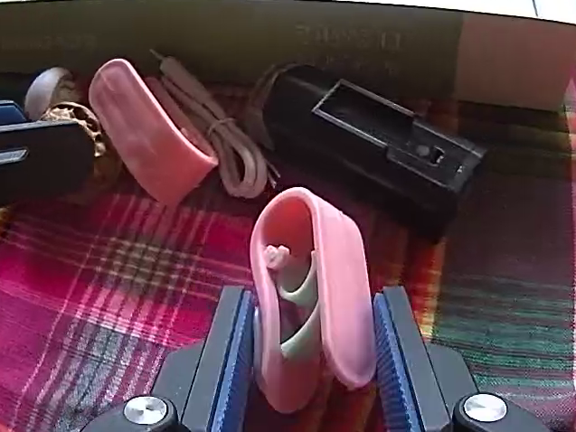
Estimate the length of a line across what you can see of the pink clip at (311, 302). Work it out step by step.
Real size: about 4.4 cm
Edge pixels: (305, 190), (317, 387)
Apparent size = sqrt((317 - 305)^2 + (387 - 190)^2) = 197 px
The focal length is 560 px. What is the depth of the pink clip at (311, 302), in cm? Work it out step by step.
Depth = focal length * real size / apparent size = 560 * 4.4 / 197 = 12.5 cm
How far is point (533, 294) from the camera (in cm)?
13.0
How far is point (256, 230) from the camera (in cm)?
13.0
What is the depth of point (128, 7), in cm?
16.8
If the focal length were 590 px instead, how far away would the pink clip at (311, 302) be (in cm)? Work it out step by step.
Depth = focal length * real size / apparent size = 590 * 4.4 / 197 = 13.2 cm
